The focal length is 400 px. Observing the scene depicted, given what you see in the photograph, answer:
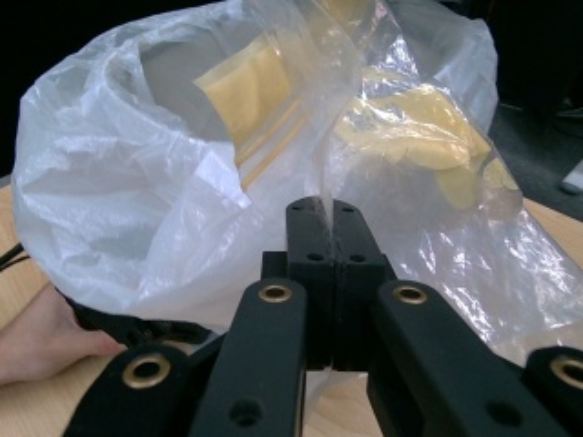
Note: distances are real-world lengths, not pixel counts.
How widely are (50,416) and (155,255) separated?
0.911ft

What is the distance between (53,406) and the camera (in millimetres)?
330

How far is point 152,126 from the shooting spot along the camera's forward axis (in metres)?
0.18

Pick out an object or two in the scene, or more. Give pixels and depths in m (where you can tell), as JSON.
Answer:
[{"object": "bag", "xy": [410, 155]}, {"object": "liner", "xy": [128, 182], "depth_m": 0.182}]

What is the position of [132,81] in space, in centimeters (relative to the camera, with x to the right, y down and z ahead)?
(-9.6, -8.3, 23.7)

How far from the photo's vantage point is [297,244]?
0.09 m

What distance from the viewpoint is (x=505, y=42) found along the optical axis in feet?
5.47

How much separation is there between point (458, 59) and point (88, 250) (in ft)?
0.68

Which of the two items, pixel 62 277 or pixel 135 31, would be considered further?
pixel 135 31

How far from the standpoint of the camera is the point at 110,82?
0.22 metres

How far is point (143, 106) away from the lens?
0.20 meters

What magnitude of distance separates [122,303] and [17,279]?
0.37 m

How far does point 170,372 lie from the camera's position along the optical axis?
0.187 feet

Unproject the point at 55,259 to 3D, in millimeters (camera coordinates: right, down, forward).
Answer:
(-97, 17, 161)

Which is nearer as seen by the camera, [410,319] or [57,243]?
[410,319]

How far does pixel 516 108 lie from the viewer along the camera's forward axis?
1.78 meters

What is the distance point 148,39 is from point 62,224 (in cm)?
15.3

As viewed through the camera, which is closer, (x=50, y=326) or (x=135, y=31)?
(x=135, y=31)
